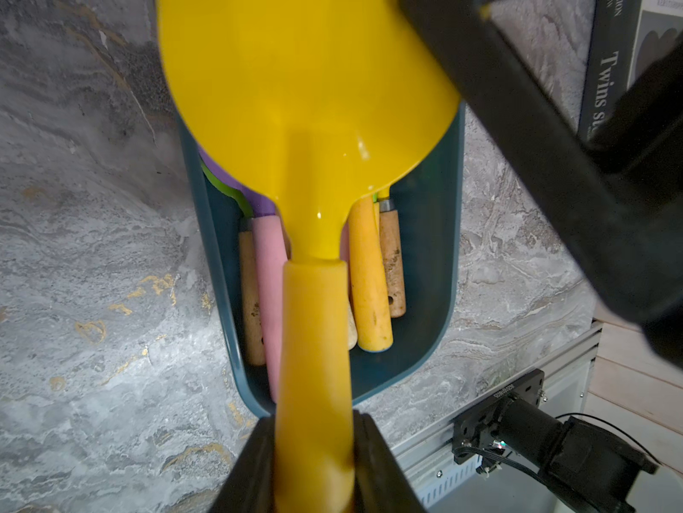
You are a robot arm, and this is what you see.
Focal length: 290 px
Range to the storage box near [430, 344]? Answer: 21.9 cm
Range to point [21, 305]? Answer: 13.3 cm
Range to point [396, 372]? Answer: 20.5 cm
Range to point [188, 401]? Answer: 19.0 cm
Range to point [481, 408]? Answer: 39.8 cm
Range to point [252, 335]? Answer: 17.1 cm
